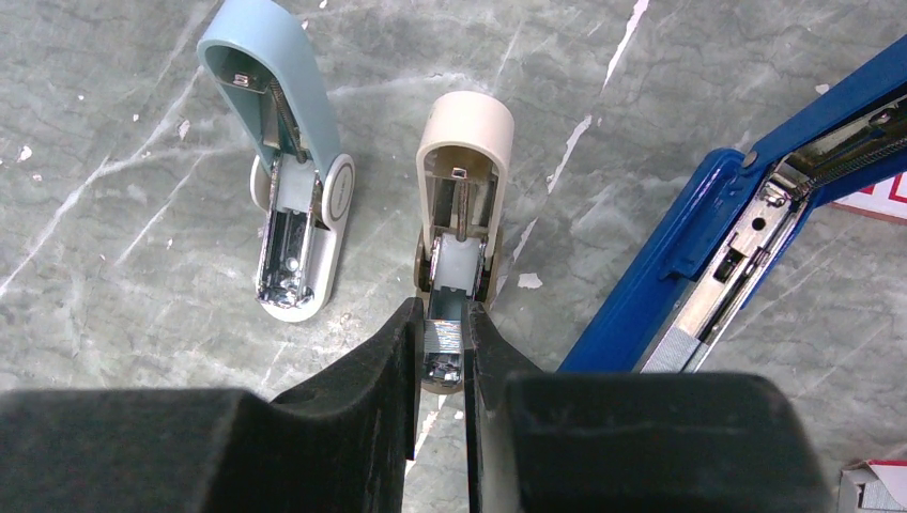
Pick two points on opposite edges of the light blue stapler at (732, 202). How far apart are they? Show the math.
Real span ≈ 4.0 cm
Edges: (699, 167), (781, 254)
Span in the image = √((781 − 699)² + (254 − 167)²) = 120 px
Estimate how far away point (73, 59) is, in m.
0.177
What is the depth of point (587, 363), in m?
0.168
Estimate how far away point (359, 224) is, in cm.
17.7
